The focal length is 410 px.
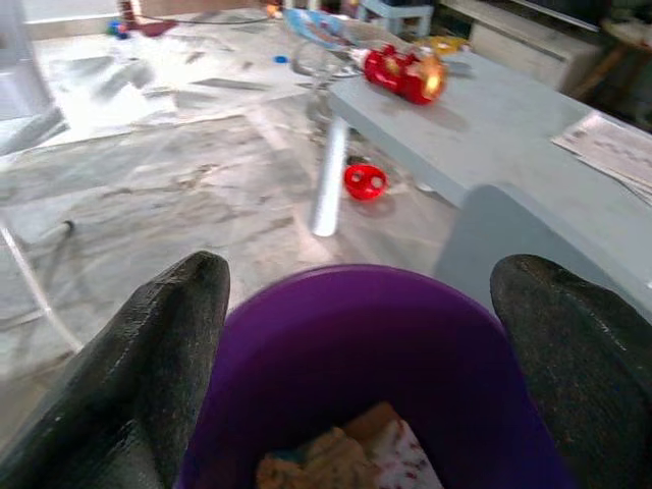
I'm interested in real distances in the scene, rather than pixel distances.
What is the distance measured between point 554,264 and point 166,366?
0.08 m

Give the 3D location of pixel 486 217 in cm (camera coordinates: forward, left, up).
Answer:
(43.9, -17.2, 2.4)

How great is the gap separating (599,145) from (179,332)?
99.3 cm

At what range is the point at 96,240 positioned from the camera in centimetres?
118.6

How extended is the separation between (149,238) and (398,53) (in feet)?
2.75

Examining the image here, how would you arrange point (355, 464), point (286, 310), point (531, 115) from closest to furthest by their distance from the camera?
point (286, 310) → point (355, 464) → point (531, 115)

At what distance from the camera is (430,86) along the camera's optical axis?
2.782 feet

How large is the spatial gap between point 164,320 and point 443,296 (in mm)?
332

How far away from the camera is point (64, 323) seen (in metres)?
1.00

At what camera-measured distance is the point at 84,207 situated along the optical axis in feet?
4.18

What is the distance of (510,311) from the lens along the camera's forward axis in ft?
0.31

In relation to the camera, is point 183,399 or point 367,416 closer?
point 183,399

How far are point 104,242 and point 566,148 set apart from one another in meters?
1.18

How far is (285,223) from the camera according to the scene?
1287mm

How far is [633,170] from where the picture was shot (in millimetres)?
785

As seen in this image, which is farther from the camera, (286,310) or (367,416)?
(367,416)

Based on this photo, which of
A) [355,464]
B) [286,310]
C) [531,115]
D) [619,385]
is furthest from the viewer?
[531,115]

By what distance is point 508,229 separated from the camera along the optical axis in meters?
0.41

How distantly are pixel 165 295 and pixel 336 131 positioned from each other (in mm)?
947

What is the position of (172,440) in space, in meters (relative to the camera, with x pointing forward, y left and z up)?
(0.068, 0.025, -0.033)

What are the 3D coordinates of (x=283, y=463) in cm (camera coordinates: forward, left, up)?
(46.8, 4.5, -25.1)

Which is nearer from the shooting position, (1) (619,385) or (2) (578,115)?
(1) (619,385)

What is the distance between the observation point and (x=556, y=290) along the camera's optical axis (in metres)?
0.08
